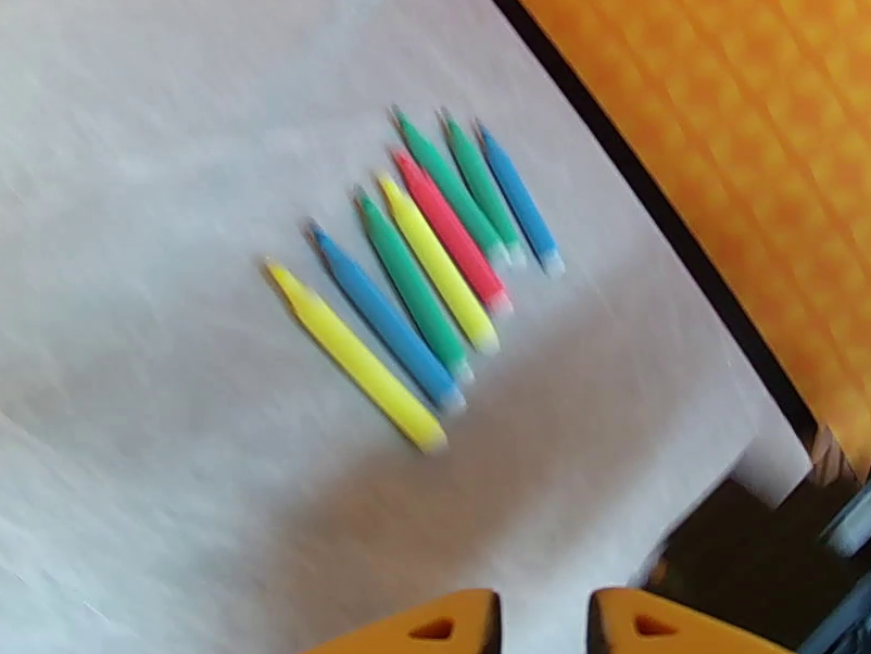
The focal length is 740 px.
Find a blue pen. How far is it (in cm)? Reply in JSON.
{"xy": [500, 164], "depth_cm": 52.8}
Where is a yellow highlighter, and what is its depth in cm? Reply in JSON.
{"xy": [322, 322], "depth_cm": 34.6}
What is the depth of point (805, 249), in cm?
70.9
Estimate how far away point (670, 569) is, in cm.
13.4
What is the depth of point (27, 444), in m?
0.220
